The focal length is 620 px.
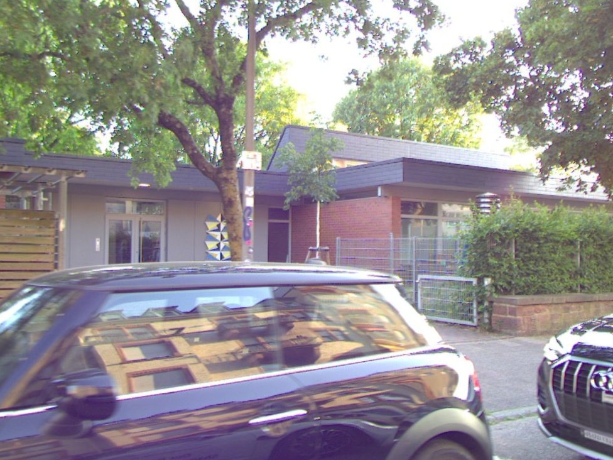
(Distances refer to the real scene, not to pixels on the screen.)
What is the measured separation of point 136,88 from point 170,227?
15028mm

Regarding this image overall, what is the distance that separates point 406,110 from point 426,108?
2.93 metres

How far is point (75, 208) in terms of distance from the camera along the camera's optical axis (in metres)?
18.9

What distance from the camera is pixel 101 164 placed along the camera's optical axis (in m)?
18.0

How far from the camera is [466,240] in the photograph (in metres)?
11.3

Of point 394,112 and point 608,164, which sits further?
point 394,112

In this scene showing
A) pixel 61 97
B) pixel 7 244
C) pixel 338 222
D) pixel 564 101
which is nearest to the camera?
pixel 61 97

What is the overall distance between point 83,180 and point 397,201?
10.5 metres

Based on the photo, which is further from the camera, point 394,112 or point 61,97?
point 394,112

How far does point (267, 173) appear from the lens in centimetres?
2116

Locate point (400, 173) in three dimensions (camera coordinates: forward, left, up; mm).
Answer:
(18199, -2691, 1567)

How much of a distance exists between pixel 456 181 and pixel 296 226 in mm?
6347

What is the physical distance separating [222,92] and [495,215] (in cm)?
562

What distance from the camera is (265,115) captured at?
38175 millimetres

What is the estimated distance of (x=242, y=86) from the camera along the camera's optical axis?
23.7 feet

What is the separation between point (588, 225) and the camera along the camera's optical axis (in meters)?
12.6

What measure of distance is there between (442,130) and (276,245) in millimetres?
44296

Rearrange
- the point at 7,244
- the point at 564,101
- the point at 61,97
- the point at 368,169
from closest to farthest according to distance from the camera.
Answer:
the point at 61,97 < the point at 7,244 < the point at 564,101 < the point at 368,169

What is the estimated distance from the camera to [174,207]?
20836 millimetres

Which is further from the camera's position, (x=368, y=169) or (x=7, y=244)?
(x=368, y=169)

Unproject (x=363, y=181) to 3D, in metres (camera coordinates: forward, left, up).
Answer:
(19.69, -1.78, 1.47)

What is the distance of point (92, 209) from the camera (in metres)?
19.2

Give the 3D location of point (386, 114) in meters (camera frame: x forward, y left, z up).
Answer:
(66.75, -8.44, 11.84)
